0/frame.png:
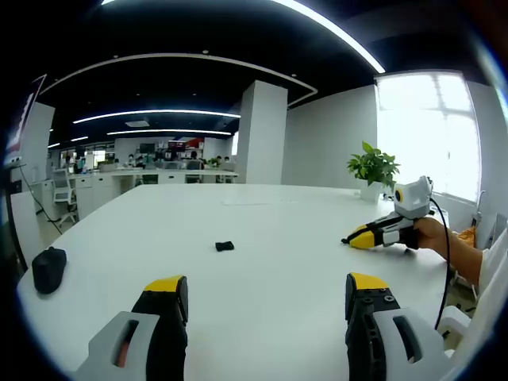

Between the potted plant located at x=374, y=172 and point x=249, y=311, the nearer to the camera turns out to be point x=249, y=311.
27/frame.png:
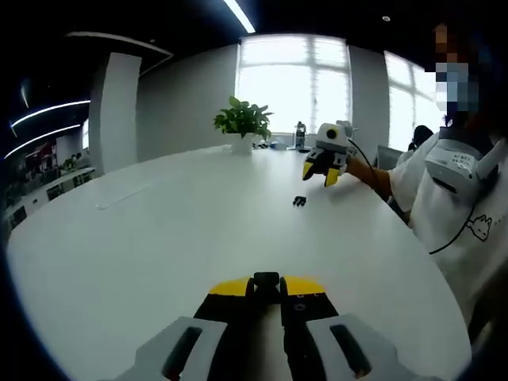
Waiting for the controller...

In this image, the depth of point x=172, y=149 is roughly 270.9 cm.
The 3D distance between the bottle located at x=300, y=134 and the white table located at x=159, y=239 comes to 132.3 cm.
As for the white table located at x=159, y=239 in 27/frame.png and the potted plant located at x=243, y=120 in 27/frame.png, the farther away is the potted plant.
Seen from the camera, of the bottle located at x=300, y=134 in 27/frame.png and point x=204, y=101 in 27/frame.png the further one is point x=204, y=101 in 27/frame.png.
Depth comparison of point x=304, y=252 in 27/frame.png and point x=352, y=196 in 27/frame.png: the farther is point x=352, y=196 in 27/frame.png.
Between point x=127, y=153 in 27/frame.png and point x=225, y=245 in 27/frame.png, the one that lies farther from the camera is point x=127, y=153 in 27/frame.png.
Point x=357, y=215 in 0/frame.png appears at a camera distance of 53.7 cm.
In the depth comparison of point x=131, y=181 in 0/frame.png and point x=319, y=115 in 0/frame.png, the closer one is point x=131, y=181 in 0/frame.png.
